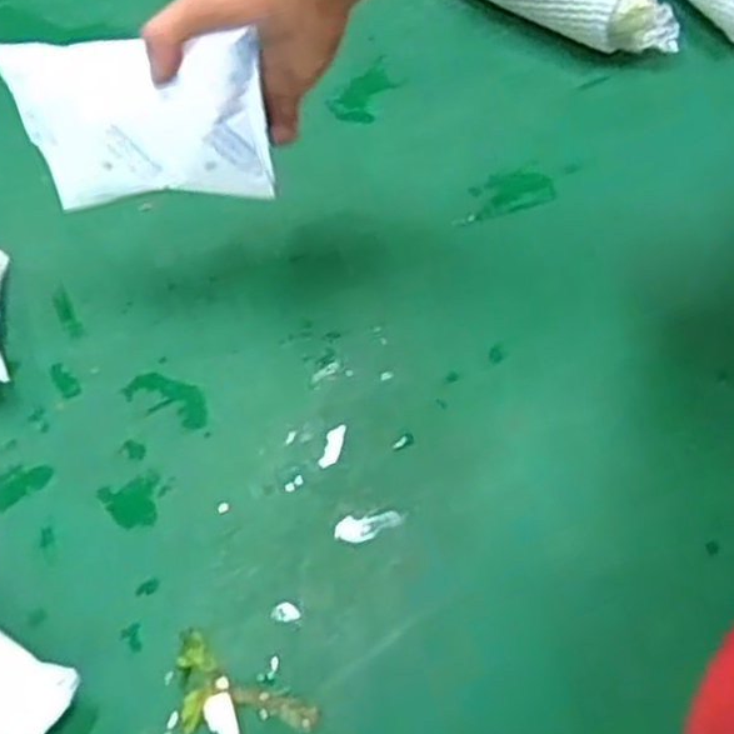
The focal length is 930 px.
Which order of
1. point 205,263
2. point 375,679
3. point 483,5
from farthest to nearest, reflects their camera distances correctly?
point 483,5, point 205,263, point 375,679

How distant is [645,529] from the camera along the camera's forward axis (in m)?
0.54

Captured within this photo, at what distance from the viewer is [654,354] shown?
60.0 cm

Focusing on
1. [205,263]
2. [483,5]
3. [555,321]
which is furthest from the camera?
[483,5]

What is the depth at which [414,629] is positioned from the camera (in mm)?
540

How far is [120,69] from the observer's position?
1.866 feet

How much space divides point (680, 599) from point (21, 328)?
1.582 ft

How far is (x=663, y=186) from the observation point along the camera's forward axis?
0.67 metres

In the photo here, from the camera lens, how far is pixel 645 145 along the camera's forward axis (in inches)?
27.24

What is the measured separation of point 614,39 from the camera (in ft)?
2.37

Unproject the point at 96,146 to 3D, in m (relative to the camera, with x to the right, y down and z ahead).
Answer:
(-0.165, -0.137, 0.588)

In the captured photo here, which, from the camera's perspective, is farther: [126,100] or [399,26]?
[399,26]

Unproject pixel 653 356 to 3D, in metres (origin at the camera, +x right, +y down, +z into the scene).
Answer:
(0.189, -0.006, 0.600)

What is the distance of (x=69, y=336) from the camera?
69.0cm

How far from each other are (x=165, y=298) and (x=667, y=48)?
1.439 ft

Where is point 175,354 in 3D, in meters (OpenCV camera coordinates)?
(-0.130, -0.010, 0.666)

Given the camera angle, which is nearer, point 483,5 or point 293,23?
point 293,23

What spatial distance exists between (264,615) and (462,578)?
0.372 feet

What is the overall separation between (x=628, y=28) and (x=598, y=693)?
0.50 m

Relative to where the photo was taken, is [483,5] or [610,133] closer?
[610,133]

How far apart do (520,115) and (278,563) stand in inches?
15.67

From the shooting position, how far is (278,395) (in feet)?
2.08

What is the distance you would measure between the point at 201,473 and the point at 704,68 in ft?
1.65
